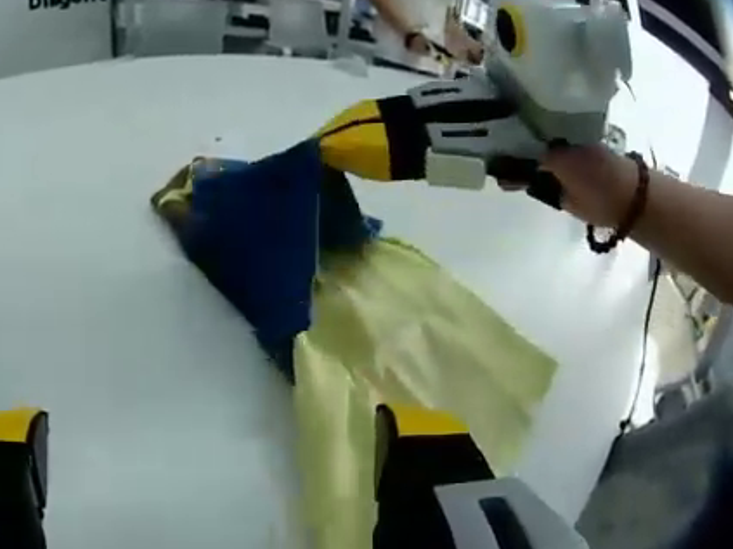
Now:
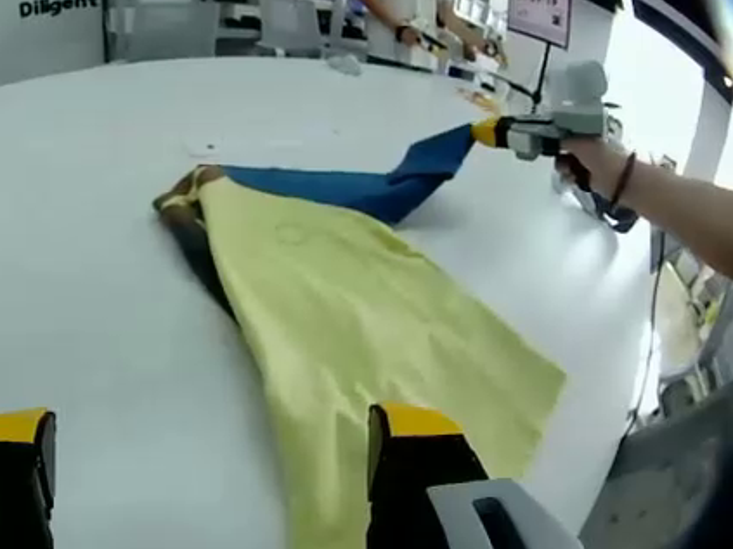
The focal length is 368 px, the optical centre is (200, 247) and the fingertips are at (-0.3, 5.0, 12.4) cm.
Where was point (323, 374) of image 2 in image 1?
[321, 363]
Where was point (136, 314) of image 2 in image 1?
[134, 304]
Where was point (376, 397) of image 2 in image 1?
[377, 388]
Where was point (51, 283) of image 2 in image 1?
[53, 272]
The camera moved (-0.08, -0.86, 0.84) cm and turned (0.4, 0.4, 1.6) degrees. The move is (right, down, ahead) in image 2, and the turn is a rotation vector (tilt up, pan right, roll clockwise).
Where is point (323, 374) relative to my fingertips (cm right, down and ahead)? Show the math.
Same point in image 1: (321, 363)
Lens distortion: too large to triangulate
Depth: about 21.6 cm
Right of the camera: about 7.8 cm
Down from the camera: about 8.1 cm
Offset = (right, down, depth) - fingertips = (7.8, 8.1, 21.6) - (-0.3, 5.0, 12.4) = (8.1, 3.1, 9.2) cm
Between the fingers? no
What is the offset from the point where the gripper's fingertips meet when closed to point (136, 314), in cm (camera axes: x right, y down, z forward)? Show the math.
Same point in image 1: (134, 304)
Lens distortion: small
With the camera's turn undone = (134, 304) rotated by (-0.4, -0.4, -1.6) degrees = (133, 309)
Parallax in y = 309 - 314 = -5 px, too small to triangulate
Depth: about 25.9 cm
Right of the camera = (x - centre x) * depth / focal length = (136 - 200) * 25.9 / 368 = -4.5 cm
Down from the camera = (y - centre y) * depth / focal length = (314 - 247) * 25.9 / 368 = 4.7 cm
Offset = (right, down, depth) - fingertips = (-4.5, 4.7, 25.9) - (-0.3, 5.0, 12.4) = (-4.2, -0.3, 13.5) cm
Between the fingers? no
